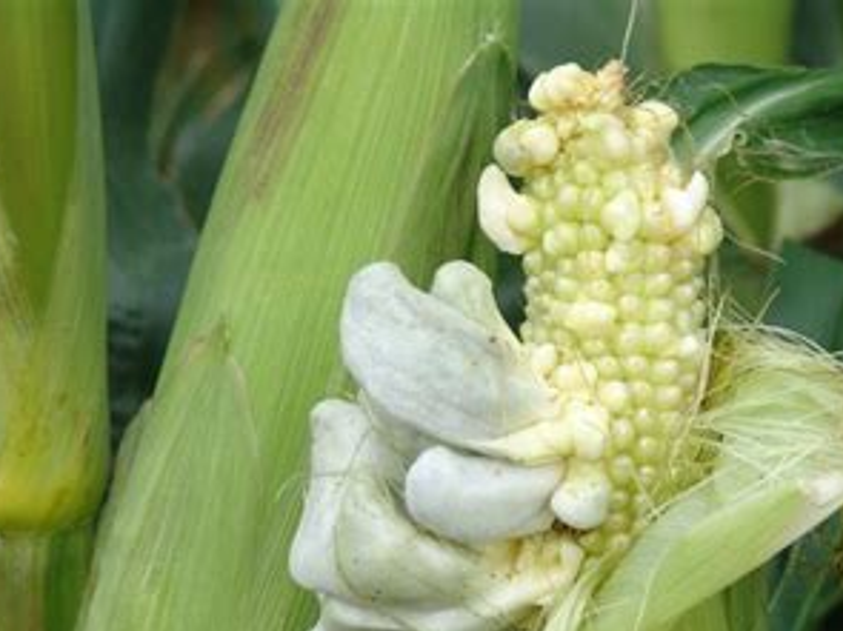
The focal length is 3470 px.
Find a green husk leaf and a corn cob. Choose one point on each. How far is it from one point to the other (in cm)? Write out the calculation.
Green husk leaf: at (818, 475), depth ≈ 83.6 cm
Corn cob: at (607, 281), depth ≈ 82.6 cm
Gap across the image ≈ 6.9 cm
Depth gap = 83.6 - 82.6 = 1.0 cm
Distance = sqrt(gap across the image^2 + depth gap^2) = sqrt(6.9^2 + 1.0^2) = 7.0 cm
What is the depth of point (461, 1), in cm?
87.2
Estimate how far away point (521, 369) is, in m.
0.824
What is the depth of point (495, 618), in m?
0.838
